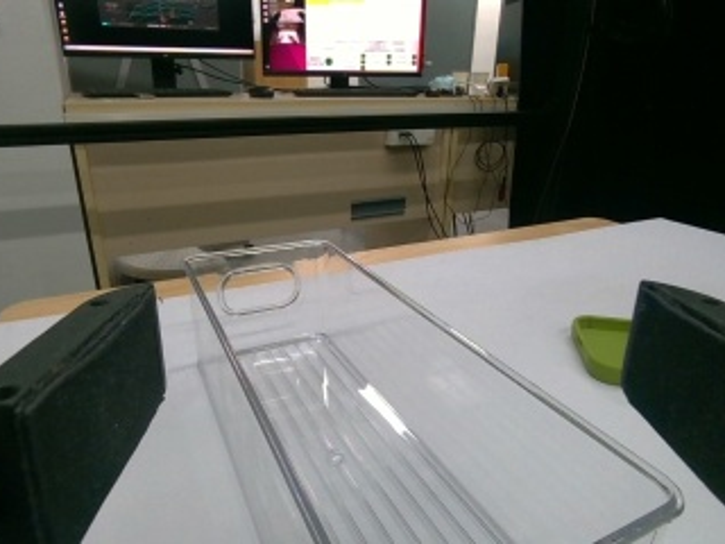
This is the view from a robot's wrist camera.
From the camera's point of view, is the surface at <361, 187> more than 400 cm away? Yes or no?
no
Please determine whether the surface at <182, 468> is closer to the camera than the surface at <137, 216>. Yes or no?
yes
Depth-wise, which is further back, the surface at <175, 400> or the surface at <164, 483>?
the surface at <175, 400>
